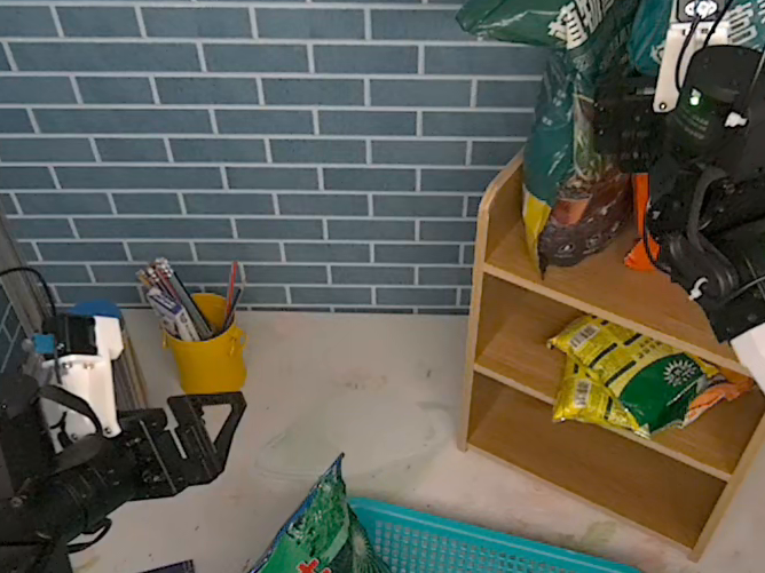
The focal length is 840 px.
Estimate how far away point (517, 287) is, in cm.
83.7
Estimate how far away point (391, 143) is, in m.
1.03
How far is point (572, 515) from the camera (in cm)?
103.3
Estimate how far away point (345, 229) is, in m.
1.15
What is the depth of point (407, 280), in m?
1.22
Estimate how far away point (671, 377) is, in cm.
89.2
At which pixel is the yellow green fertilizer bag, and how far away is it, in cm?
(609, 374), 88.6 cm
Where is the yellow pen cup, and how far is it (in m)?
(207, 367), 1.110 m
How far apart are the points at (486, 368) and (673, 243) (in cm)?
44.1
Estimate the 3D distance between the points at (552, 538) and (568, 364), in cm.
21.9
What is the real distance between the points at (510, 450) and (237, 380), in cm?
38.2
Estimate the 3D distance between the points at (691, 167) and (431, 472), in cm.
60.7
